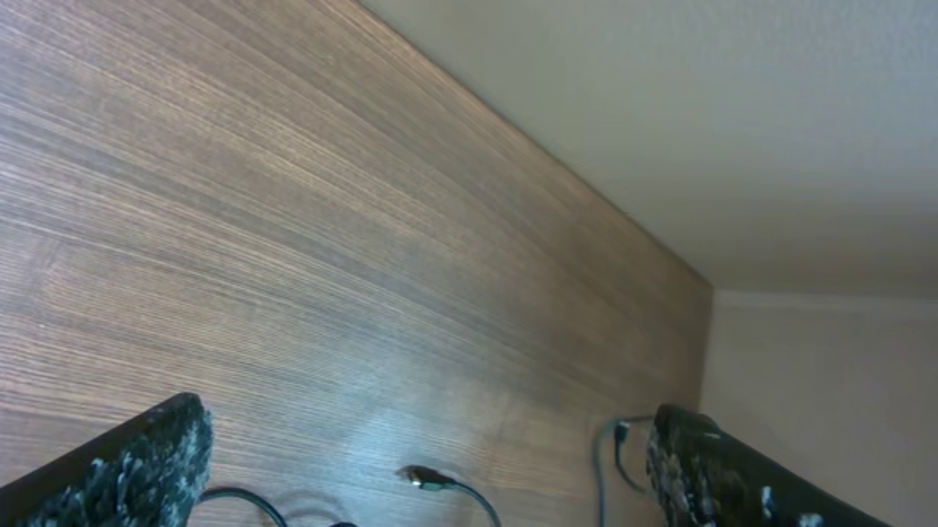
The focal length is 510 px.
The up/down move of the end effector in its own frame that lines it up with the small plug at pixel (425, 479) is 13.2in down.
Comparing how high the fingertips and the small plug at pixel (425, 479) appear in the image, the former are higher.
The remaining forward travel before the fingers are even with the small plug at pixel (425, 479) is 10.3in.
